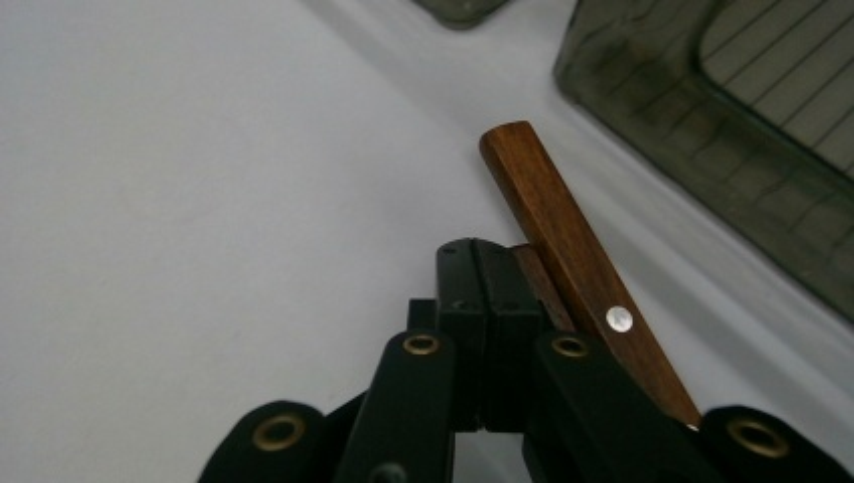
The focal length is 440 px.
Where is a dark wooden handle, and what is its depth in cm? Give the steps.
Location: (583, 272)
Opposite edges: (561, 295), (611, 266)
Apparent span = sqrt((611 - 561)^2 + (295 - 266)^2) = 58 px
Real span: about 1.2 cm
Distance from the camera = focal length * real span / apparent span = 440 * 1.2 / 58 = 9.1 cm
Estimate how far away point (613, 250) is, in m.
0.116
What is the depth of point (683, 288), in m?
0.111
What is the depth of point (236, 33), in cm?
15.3
